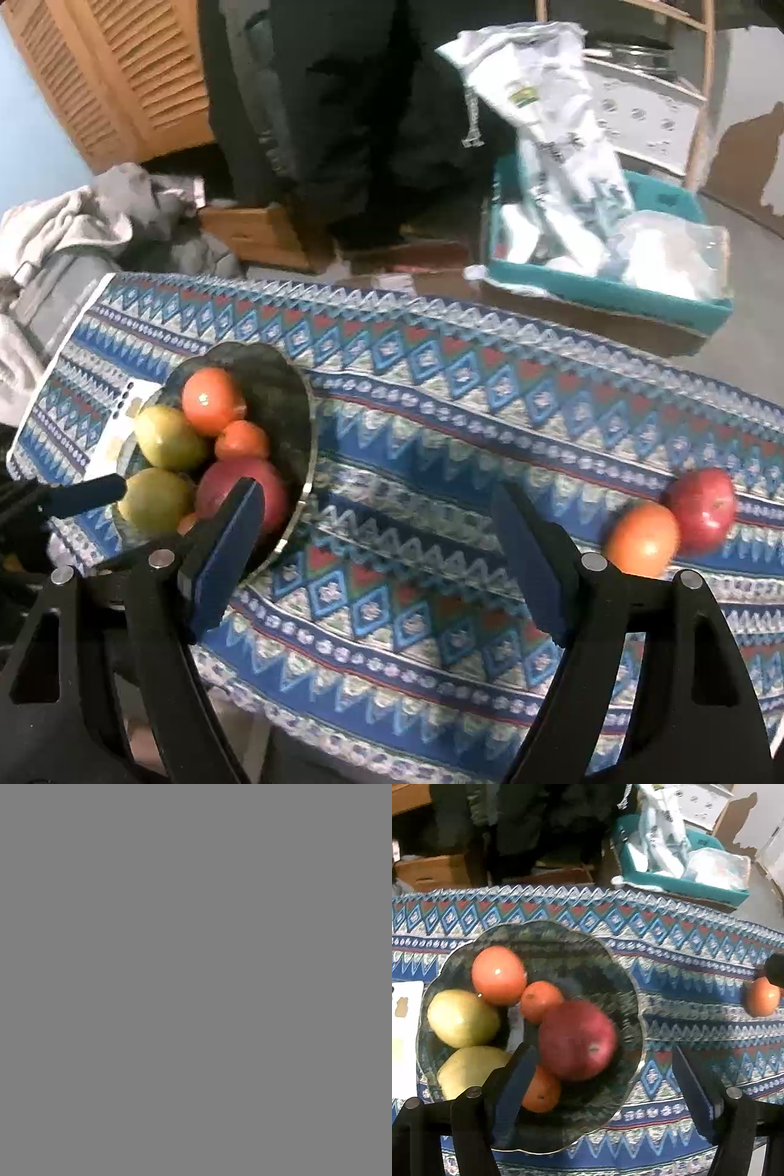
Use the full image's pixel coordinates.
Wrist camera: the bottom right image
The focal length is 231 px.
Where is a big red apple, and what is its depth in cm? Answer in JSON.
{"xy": [578, 1040], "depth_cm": 18.5}
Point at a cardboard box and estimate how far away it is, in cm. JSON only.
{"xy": [432, 873], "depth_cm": 56.0}
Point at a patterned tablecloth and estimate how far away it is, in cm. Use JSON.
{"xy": [698, 956], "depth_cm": 34.5}
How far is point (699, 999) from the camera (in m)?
0.313
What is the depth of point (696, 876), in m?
0.492
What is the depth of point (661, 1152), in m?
0.196
